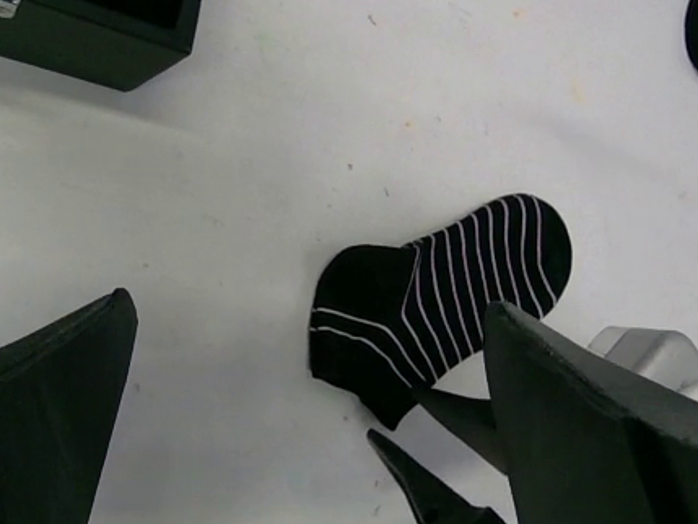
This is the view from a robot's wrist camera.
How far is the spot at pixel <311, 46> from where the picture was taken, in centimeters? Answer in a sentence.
The camera is separated from the spot at pixel <311, 46> by 30.0 centimeters.
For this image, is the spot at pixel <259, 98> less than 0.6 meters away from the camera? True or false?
True
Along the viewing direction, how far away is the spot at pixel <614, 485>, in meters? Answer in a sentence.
The spot at pixel <614, 485> is at a depth of 0.083 meters.
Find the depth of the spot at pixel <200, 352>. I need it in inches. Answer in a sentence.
Relative to the camera, the spot at pixel <200, 352> sits at a depth of 11.0 inches.
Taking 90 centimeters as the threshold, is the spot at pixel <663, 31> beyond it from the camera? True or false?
False
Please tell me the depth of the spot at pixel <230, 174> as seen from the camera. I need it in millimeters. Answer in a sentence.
The distance from the camera to the spot at pixel <230, 174> is 282 millimeters.
